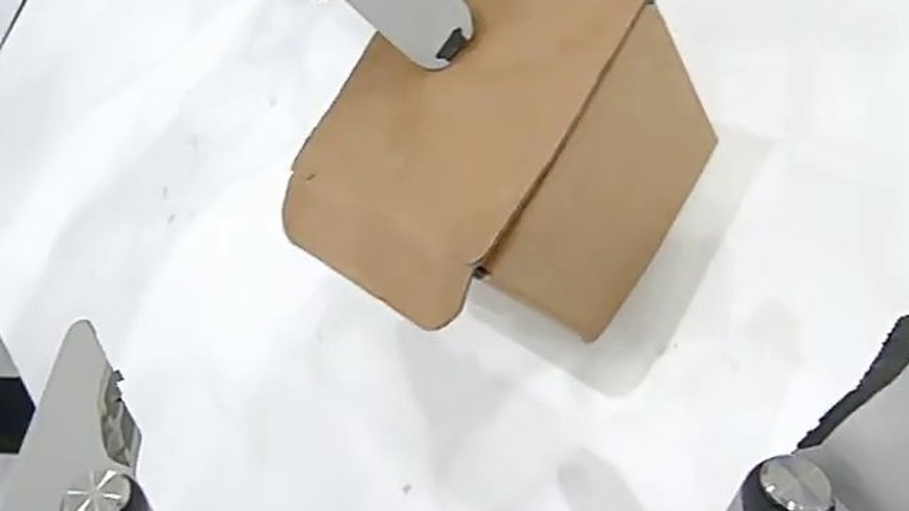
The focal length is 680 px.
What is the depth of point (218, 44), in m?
0.420
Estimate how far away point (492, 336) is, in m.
0.261
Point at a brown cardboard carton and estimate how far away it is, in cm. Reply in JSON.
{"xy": [538, 166], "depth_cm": 16.8}
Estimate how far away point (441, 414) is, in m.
0.265
